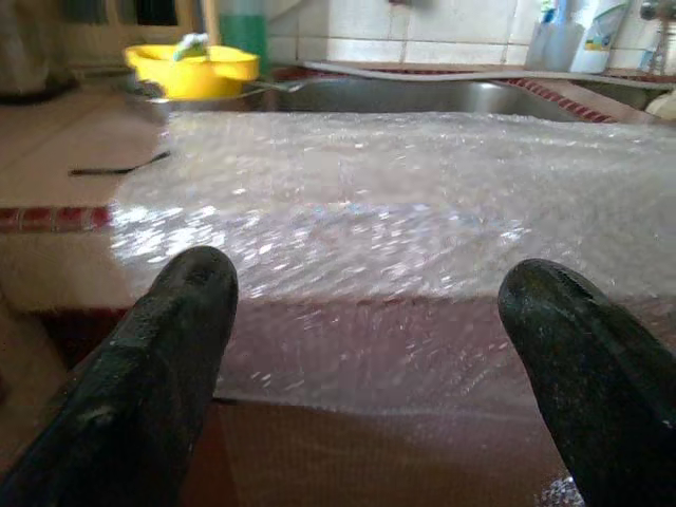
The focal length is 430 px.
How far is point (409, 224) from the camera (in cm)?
27.1
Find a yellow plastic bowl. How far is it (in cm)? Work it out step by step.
Location: (195, 78)
Endpoints: (136, 72), (258, 72)
Size in the image = 258 - 136 = 122 px
True size ≈ 11.7 cm
Distance from the camera = focal length * true size / size in the image = 430 * 11.7 / 122 = 41.2 cm
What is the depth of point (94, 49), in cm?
52.5
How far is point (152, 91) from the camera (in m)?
0.405
